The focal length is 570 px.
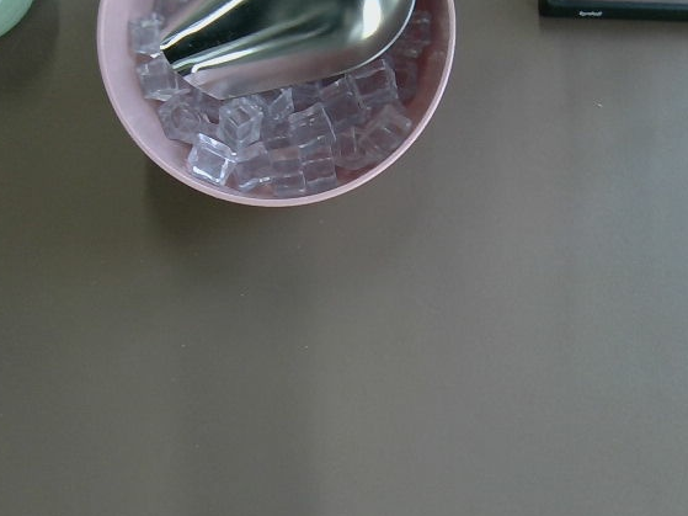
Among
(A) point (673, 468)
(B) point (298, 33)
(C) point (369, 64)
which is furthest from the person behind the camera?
(A) point (673, 468)

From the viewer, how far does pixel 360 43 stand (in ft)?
1.061

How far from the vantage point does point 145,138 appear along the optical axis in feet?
1.062

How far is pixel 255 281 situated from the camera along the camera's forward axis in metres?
0.398

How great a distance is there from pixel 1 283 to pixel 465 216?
0.332 meters

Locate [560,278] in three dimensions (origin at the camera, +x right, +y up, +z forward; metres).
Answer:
(0.149, -0.014, 0.393)

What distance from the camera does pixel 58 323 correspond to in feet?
1.308

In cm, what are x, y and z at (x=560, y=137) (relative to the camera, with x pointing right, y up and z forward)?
(15.2, 8.5, 40.1)

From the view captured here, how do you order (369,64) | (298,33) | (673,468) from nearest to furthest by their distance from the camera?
(298,33)
(369,64)
(673,468)

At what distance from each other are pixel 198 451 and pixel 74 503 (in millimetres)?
93

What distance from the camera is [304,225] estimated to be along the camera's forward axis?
401 mm

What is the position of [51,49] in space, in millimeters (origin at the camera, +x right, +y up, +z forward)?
(-214, 152, 414)

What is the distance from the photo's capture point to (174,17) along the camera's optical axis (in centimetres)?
33.4

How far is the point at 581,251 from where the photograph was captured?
1.294ft

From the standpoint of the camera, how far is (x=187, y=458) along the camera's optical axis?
15.33 inches

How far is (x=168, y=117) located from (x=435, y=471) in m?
0.290

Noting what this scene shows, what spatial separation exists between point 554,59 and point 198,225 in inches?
10.94

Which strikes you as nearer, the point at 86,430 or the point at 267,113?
the point at 267,113

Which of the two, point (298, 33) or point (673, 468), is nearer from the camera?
point (298, 33)

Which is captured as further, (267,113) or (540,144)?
(540,144)

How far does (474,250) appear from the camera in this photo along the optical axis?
396 millimetres

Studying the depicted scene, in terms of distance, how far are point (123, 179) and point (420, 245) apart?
0.709 ft

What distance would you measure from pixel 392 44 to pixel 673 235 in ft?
0.766
